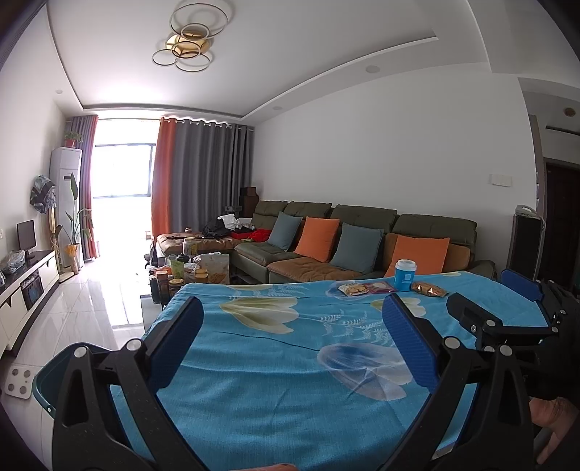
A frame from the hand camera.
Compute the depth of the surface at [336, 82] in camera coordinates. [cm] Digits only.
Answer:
218.0
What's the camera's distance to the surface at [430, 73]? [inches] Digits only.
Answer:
56.5
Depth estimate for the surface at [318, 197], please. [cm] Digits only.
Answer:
280.5
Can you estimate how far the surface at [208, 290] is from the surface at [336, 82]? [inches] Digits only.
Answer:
105.7
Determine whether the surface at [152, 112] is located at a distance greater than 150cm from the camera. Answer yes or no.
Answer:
yes
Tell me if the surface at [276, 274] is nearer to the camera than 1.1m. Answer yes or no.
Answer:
no
